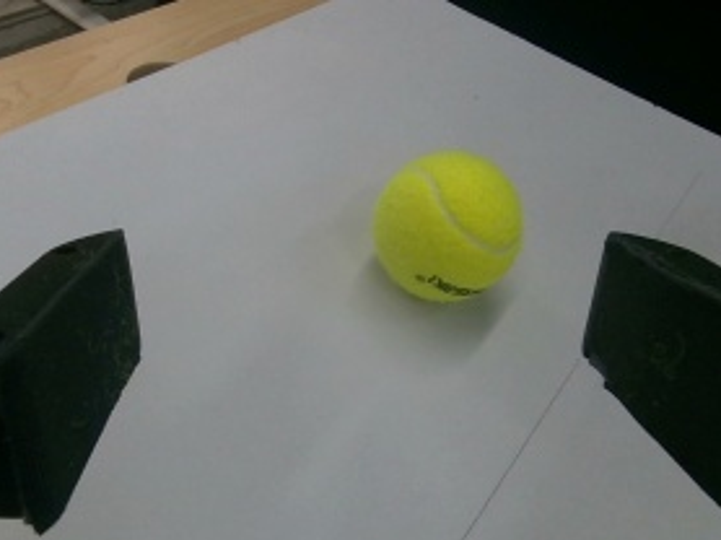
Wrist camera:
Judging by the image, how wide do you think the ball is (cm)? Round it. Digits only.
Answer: 6
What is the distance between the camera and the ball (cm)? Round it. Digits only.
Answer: 22
